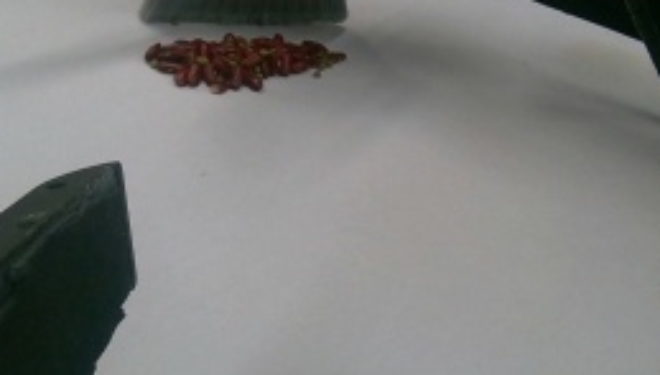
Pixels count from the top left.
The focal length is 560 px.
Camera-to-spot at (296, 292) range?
8.4 inches
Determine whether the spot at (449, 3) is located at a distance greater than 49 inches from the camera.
No
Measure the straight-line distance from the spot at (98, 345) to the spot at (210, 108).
8.9 inches
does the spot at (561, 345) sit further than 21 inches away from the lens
No
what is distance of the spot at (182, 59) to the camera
12.7 inches
